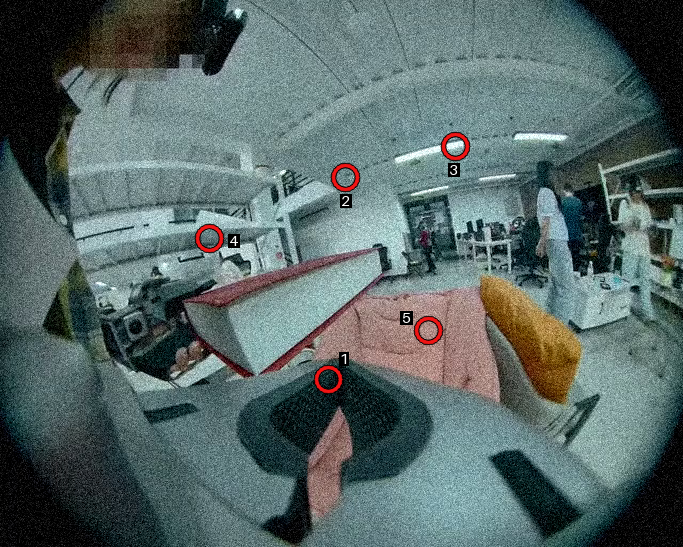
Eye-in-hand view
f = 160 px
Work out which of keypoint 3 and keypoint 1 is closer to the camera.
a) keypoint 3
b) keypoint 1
b
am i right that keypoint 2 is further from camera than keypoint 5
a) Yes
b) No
a
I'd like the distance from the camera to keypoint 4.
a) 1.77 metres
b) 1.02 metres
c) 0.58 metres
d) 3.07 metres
b
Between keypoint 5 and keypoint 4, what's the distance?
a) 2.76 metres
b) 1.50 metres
b
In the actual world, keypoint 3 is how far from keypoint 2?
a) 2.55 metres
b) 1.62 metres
a
